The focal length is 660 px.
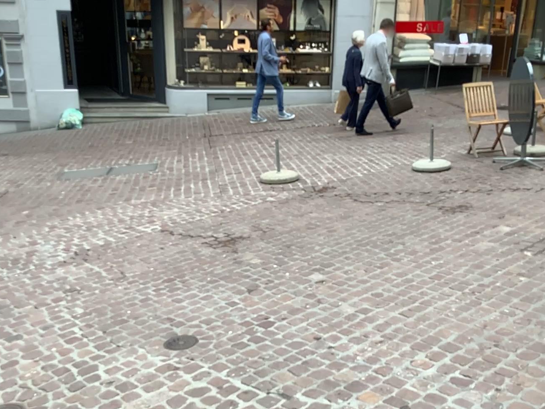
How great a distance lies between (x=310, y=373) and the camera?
3.15 m

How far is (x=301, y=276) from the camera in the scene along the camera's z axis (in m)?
4.49

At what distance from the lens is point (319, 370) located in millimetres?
3168

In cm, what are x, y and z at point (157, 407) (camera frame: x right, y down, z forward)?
(-51, 91, 297)

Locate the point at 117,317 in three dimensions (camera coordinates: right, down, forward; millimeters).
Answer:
(-943, 686, 4057)

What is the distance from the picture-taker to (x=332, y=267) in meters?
4.62

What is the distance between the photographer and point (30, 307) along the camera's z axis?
437 centimetres

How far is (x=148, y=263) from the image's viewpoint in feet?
16.5

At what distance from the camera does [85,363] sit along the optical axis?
3467 millimetres

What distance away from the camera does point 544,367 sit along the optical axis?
3.02m

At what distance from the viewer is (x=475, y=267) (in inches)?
174
